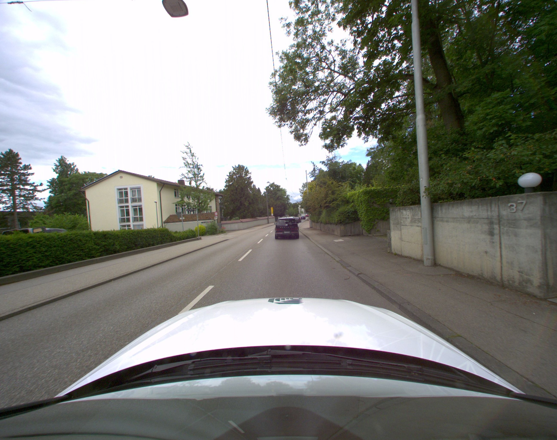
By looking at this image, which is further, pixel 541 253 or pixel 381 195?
pixel 381 195

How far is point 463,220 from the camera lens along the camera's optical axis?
14.6 ft

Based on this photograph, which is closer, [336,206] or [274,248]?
[274,248]

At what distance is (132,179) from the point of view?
32.3 meters

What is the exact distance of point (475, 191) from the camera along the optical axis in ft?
19.5

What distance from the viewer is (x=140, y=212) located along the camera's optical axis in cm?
3441

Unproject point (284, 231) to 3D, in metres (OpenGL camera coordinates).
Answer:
(0.18, -0.92, -15.35)

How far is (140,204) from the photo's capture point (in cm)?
3234

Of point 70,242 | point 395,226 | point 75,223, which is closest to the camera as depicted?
point 395,226

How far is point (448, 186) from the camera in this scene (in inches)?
187

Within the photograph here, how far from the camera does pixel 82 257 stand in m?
9.09

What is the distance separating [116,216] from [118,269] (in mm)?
32543

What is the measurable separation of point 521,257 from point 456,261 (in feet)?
4.38

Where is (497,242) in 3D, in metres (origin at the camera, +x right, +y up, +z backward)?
(3.90, -0.42, -3.78)

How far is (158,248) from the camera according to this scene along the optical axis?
1353 centimetres

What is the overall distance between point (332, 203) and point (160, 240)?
520 inches

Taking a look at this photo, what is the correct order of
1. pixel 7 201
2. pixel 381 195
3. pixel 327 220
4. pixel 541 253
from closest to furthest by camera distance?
pixel 541 253 < pixel 381 195 < pixel 327 220 < pixel 7 201

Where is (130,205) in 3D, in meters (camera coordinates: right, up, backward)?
(-23.72, 2.10, -32.50)

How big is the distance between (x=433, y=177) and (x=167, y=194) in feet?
122

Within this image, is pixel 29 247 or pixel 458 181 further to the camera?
pixel 29 247

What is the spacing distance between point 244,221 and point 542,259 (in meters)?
36.1

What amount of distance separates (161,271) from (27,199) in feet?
197

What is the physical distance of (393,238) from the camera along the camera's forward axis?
7339 millimetres
